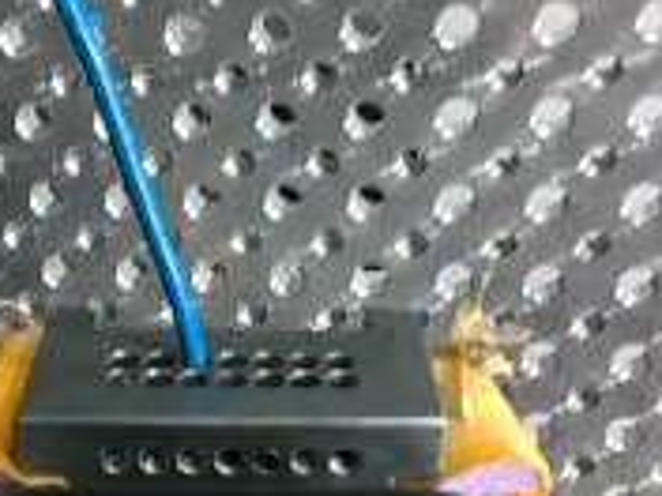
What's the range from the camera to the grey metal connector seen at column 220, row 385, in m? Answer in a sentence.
In this image, the depth of the grey metal connector seen at column 220, row 385 is roughly 0.117 meters.
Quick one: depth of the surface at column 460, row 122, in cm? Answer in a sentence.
The distance from the camera to the surface at column 460, row 122 is 25.6 centimeters.
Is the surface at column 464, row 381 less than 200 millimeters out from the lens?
Yes.
